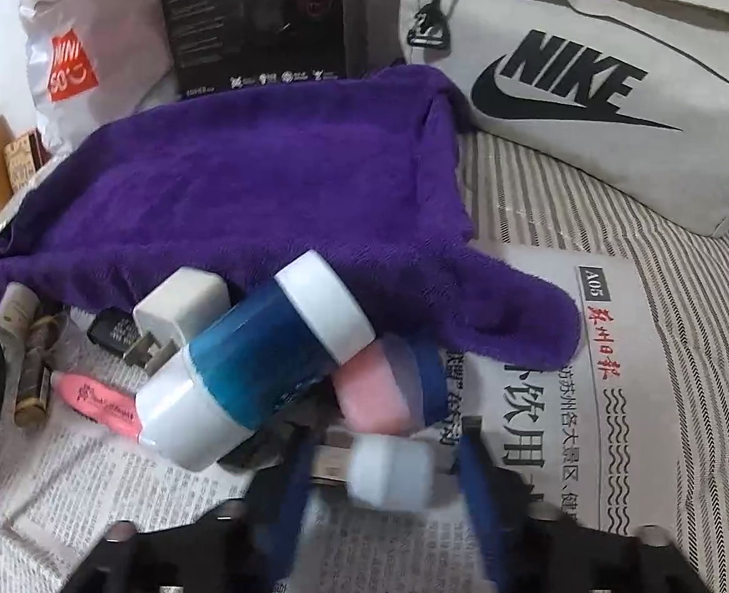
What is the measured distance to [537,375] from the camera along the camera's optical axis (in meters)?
0.133

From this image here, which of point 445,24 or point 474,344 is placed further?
point 445,24

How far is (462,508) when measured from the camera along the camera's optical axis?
0.105 metres

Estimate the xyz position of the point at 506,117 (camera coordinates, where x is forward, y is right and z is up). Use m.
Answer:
(0.243, 0.099, 0.132)

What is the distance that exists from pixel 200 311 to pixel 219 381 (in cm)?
3.8

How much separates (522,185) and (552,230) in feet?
0.152

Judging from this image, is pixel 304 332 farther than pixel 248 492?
Yes

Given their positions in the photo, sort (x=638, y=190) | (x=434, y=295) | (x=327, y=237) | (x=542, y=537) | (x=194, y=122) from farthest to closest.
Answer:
(x=194, y=122), (x=638, y=190), (x=327, y=237), (x=434, y=295), (x=542, y=537)

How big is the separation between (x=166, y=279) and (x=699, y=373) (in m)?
0.244

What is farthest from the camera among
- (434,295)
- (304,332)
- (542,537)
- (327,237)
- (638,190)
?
(638,190)

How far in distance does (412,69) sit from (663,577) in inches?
12.69

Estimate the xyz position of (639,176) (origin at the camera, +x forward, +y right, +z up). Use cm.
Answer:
(20.1, 18.2, 8.7)

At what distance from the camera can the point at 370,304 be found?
0.453 ft

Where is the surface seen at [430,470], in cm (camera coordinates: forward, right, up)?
(10.0, 1.9, -4.9)

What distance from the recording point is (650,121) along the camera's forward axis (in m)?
0.173

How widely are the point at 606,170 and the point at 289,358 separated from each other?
0.242 m

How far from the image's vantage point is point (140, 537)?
0.061 metres

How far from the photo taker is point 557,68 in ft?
0.643

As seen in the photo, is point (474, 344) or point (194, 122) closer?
point (474, 344)

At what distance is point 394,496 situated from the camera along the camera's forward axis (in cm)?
9.7

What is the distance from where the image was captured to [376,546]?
99mm

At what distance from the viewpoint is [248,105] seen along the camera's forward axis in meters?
0.285
